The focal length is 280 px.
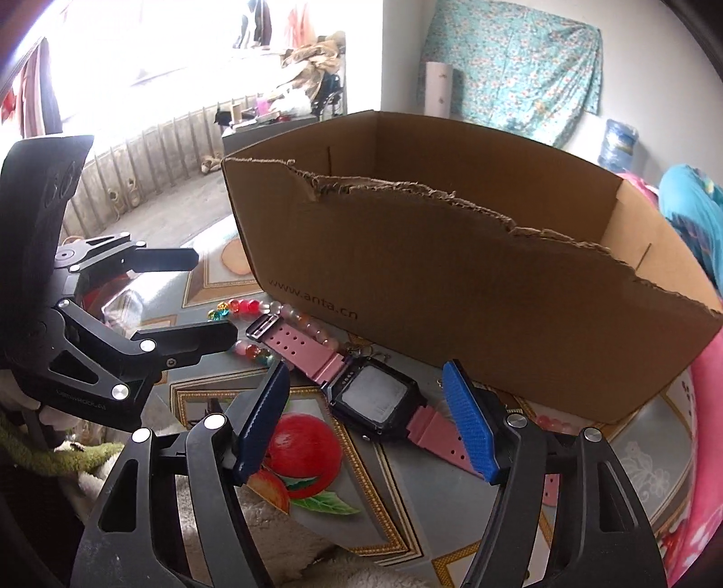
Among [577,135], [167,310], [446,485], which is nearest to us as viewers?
[446,485]

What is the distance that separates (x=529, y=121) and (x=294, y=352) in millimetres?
2064

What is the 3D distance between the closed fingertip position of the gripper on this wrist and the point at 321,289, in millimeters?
52

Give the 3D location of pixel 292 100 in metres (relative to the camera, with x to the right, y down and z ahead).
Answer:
(-0.515, -1.309, 1.457)

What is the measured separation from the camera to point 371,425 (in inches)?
4.51

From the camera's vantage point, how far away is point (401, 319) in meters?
0.132

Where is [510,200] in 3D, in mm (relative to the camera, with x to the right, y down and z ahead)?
(118, -81, 201)

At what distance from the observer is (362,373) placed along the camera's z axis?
133 millimetres

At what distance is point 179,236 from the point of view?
1.161m

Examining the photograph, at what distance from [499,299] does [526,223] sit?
5.95 inches

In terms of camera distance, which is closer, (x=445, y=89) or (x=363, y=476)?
(x=363, y=476)

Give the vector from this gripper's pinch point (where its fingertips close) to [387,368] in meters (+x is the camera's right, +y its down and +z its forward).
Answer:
(0.008, -0.001, 0.006)

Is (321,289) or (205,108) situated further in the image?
(205,108)

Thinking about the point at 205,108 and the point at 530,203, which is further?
the point at 205,108

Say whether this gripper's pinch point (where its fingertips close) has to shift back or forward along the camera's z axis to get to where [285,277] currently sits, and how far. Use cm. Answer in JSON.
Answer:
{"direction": "forward", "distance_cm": 2.8}

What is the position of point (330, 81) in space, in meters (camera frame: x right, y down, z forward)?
(-0.294, -1.590, 1.579)

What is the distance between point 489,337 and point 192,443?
118 mm

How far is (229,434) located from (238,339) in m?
0.098

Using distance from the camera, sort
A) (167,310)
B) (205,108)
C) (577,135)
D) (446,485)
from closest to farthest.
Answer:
(446,485), (167,310), (577,135), (205,108)

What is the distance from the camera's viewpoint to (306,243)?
0.422 ft

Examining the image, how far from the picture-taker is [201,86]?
1.468m

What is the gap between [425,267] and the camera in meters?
0.104

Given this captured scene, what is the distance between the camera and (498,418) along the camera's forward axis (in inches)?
2.91

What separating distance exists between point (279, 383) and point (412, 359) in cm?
7.8

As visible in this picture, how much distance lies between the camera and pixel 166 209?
1.444 metres

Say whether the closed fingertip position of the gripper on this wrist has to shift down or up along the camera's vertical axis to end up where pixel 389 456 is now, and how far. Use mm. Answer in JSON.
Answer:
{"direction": "down", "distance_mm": 37}

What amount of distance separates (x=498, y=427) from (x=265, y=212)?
137 mm
